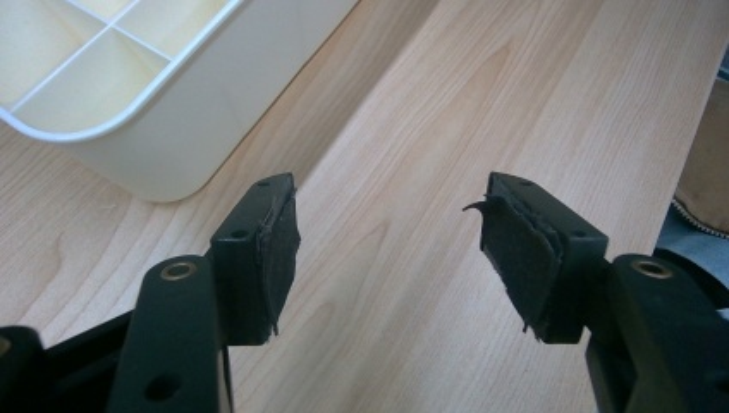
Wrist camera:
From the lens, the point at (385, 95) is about twenty-two centimetres away.
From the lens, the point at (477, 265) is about nineteen centimetres away.
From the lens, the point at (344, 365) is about seventeen centimetres away.
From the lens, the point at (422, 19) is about twenty-four centimetres away.
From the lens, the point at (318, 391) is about sixteen centimetres away.
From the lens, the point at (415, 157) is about twenty-one centimetres away.
